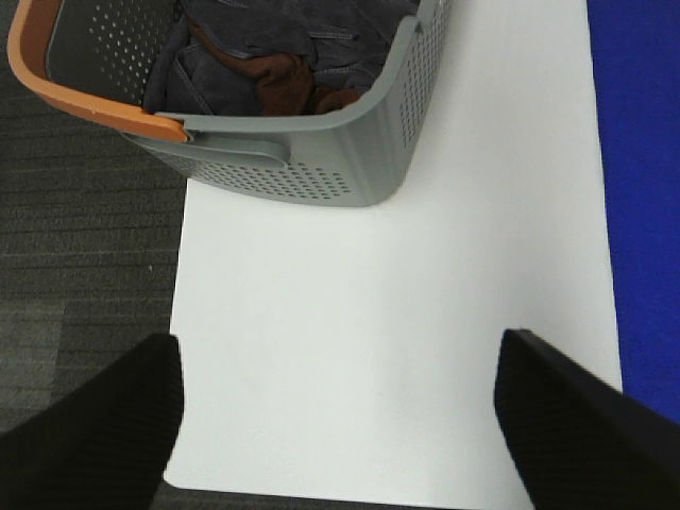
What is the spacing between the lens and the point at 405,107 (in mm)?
350

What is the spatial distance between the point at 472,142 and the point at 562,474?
40.7cm

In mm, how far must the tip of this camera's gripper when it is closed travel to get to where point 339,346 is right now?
331

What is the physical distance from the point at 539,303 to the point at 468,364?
76 millimetres

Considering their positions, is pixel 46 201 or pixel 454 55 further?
pixel 46 201

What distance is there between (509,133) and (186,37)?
308mm

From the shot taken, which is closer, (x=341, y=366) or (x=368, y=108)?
(x=368, y=108)

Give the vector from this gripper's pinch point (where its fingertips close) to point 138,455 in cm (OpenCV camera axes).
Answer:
(-3.6, 0.9, -2.4)

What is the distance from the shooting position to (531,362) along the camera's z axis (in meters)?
0.102

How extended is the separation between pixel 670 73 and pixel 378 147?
0.970 ft

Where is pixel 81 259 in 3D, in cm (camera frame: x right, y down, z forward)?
(-66.2, 7.2, 136.3)

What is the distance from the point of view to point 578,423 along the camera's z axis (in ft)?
0.284

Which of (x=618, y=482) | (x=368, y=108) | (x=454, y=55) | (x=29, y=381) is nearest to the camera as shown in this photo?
(x=618, y=482)

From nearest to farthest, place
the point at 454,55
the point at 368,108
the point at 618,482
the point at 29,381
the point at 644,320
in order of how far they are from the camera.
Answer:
1. the point at 618,482
2. the point at 368,108
3. the point at 644,320
4. the point at 454,55
5. the point at 29,381

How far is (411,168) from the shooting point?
1.564 feet

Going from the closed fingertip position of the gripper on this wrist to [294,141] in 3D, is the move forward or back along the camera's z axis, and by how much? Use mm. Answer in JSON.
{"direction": "forward", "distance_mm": 189}

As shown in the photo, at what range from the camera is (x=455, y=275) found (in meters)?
0.443

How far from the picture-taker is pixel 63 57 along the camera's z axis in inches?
14.47

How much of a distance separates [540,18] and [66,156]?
53.03 inches

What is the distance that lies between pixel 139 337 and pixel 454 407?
103.3cm

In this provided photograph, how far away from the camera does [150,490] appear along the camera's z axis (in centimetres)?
10.2

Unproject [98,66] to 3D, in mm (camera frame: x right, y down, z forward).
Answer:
(-180, -124, 397)

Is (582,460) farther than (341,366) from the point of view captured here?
No

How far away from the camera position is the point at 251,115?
44.9 centimetres

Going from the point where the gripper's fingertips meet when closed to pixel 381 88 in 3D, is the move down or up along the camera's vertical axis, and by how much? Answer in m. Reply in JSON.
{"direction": "up", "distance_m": 0.111}

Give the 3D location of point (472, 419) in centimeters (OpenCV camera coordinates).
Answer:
(10.4, 14.5, 41.0)

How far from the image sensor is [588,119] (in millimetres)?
458
